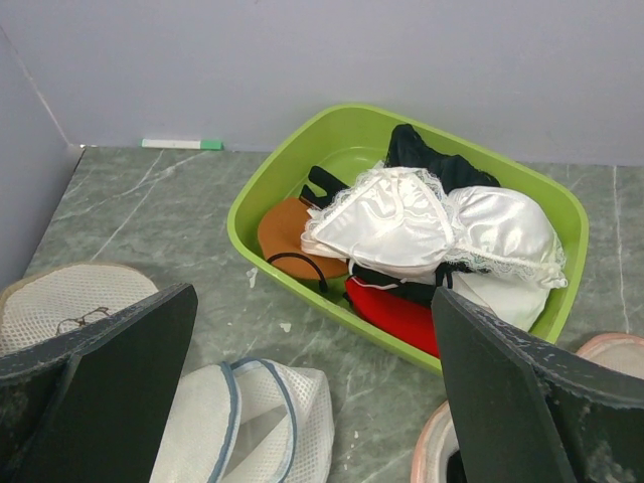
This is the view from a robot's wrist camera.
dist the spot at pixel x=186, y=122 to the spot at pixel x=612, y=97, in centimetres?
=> The straight-line distance between the spot at pixel x=186, y=122 and the spot at pixel x=612, y=97 is 56.7 centimetres.
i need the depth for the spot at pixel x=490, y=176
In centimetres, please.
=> The distance between the lens and the spot at pixel x=490, y=176 is 53.2 centimetres.
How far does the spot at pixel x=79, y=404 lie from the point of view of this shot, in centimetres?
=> The spot at pixel x=79, y=404 is at a depth of 8.2 centimetres.
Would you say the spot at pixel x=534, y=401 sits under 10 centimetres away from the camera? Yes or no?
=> Yes
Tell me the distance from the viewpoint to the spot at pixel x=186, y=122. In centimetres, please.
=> The spot at pixel x=186, y=122 lies at roughly 62.1 centimetres from the camera.
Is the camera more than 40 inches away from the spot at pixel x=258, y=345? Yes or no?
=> No
